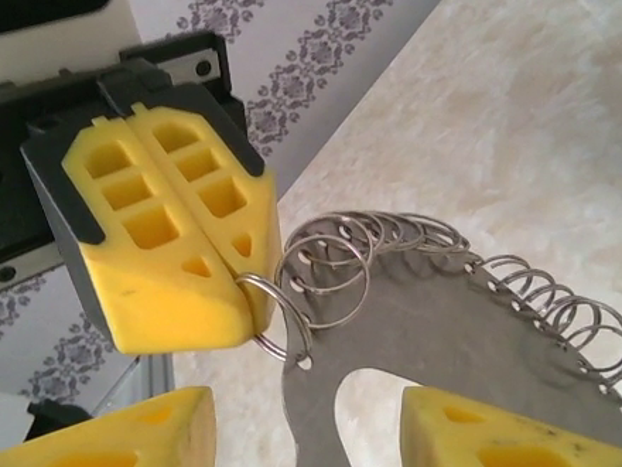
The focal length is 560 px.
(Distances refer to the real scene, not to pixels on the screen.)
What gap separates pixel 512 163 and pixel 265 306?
33.9 cm

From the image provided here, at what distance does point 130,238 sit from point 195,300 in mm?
21

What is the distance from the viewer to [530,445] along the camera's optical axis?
72mm

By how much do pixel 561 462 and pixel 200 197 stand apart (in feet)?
0.314

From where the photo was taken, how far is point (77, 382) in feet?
2.612

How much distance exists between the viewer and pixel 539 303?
32.7 centimetres

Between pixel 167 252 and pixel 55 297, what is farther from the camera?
pixel 55 297

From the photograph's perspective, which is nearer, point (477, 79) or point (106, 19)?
point (106, 19)

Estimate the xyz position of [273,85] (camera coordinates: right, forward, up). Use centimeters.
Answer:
(-5.1, 73.8, 19.9)

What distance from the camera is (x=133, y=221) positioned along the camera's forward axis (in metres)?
0.128

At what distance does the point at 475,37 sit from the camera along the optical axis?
577mm

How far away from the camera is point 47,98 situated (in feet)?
0.485

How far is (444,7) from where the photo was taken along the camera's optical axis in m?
0.686

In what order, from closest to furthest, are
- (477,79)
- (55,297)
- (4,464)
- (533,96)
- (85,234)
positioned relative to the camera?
1. (4,464)
2. (85,234)
3. (533,96)
4. (477,79)
5. (55,297)

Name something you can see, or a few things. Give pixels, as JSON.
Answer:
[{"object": "keyring", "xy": [475, 327]}]

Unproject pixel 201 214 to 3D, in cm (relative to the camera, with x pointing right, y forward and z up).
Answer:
(-2.6, 13.2, 0.5)

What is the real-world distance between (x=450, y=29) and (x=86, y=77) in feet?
1.868

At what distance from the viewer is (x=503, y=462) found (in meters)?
0.073
